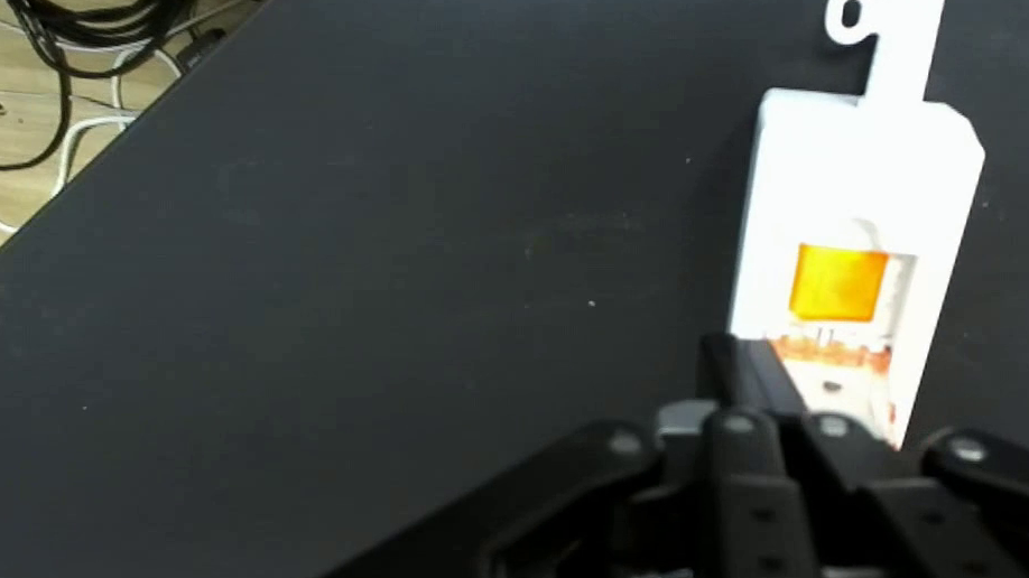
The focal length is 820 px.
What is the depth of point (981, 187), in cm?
22.5
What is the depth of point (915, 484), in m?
0.105
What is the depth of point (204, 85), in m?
0.254
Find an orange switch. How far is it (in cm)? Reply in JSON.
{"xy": [839, 281], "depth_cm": 20.5}
